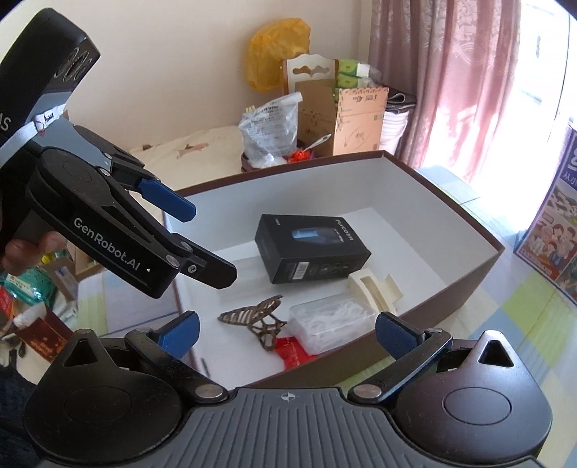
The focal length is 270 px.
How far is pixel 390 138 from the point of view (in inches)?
53.45

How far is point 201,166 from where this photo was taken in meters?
1.166

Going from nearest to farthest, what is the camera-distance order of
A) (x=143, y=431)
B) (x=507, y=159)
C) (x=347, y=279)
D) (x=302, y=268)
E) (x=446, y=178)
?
(x=143, y=431)
(x=302, y=268)
(x=347, y=279)
(x=446, y=178)
(x=507, y=159)

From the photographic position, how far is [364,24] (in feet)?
4.467

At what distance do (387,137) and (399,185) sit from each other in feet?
3.797

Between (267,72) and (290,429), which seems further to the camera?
(267,72)

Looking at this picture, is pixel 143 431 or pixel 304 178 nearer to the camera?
pixel 143 431

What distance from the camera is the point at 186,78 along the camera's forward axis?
3.987 ft

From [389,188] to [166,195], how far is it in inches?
13.08

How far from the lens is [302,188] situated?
373 millimetres

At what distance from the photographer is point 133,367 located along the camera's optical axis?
0.247 feet

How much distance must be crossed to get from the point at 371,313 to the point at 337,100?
3.172 feet

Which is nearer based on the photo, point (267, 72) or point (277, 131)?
point (277, 131)

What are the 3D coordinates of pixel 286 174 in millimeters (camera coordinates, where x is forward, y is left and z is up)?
(346, 3, 96)

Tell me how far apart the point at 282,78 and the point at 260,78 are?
6.47 inches

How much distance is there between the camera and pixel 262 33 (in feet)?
3.570

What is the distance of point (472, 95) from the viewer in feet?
3.336

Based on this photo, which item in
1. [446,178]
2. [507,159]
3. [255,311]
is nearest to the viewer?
[255,311]

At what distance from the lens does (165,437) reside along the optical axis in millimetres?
39

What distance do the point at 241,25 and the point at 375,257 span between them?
1.529 m

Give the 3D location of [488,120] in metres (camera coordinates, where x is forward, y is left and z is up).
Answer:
(0.999, -1.039, 0.661)

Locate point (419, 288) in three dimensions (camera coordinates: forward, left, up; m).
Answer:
(0.333, -0.178, -0.056)

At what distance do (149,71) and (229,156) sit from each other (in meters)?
0.715
